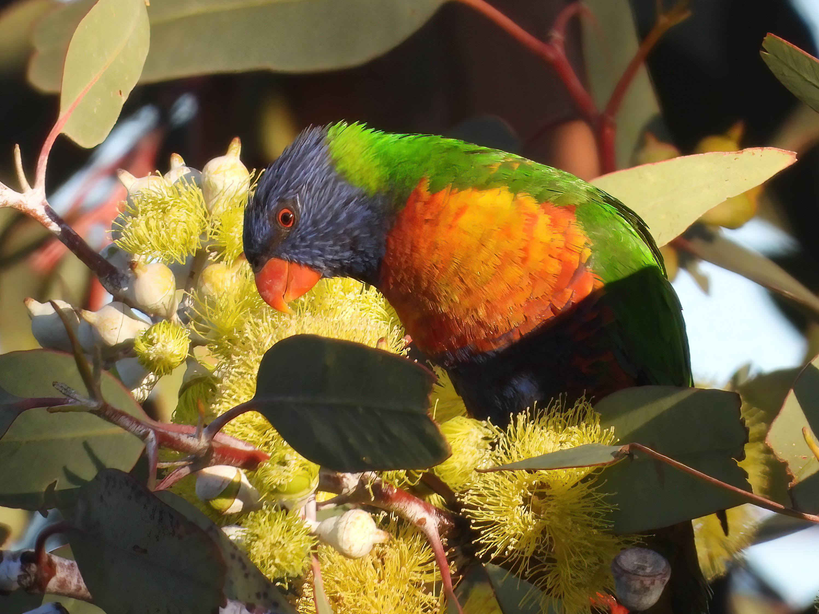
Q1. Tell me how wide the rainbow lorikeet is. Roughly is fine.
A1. 3 in

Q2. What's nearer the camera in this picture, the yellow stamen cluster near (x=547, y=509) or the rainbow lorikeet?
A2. the yellow stamen cluster

